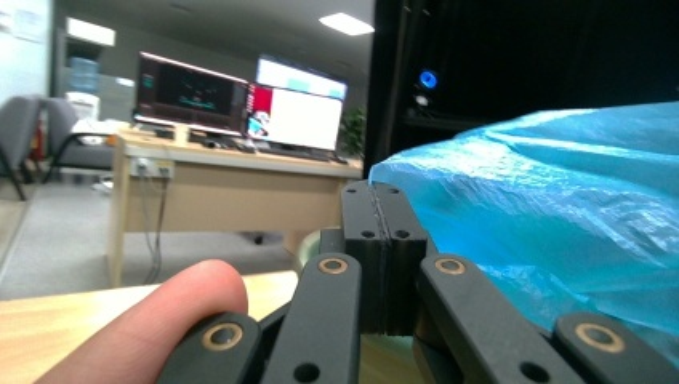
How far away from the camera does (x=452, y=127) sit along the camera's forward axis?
57.49 inches

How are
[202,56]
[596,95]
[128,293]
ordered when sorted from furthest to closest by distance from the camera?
[202,56]
[596,95]
[128,293]

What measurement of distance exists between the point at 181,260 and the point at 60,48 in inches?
137.08

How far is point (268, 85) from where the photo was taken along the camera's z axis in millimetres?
2188

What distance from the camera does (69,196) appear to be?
285.9 cm

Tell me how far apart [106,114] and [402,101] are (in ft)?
14.04

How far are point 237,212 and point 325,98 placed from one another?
974 millimetres

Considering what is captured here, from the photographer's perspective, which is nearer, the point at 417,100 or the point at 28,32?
the point at 417,100

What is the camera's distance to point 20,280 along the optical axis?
1.58 meters

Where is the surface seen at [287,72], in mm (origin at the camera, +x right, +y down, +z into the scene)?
(-795, -1845, 5364)

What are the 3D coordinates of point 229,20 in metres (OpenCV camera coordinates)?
(-1.670, -2.638, 5.291)

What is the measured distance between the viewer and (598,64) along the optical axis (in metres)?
1.11

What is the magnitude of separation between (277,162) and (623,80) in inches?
56.80

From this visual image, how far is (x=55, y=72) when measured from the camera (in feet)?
12.96

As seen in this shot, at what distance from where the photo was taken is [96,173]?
3.69 metres

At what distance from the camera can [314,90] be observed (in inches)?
224.18

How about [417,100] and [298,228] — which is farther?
[298,228]
